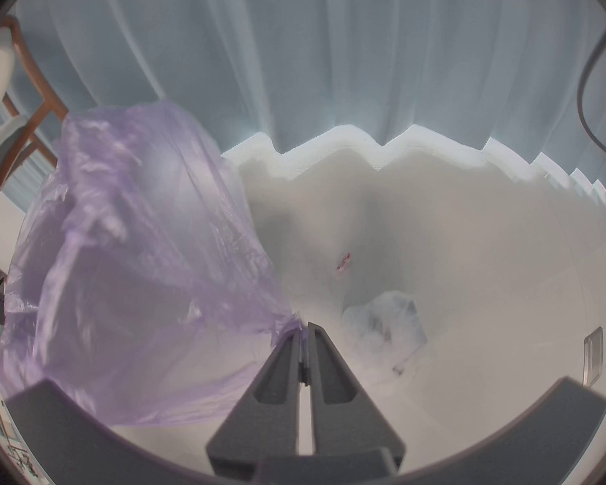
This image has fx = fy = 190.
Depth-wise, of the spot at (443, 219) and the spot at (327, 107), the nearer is the spot at (443, 219).
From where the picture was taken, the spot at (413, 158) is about 0.333 m away.
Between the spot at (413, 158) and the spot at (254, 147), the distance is 0.388 m.
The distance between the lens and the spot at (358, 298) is 0.238 m.
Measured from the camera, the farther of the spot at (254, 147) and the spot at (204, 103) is the spot at (254, 147).
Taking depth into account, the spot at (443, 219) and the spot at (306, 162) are 0.296 m apart.
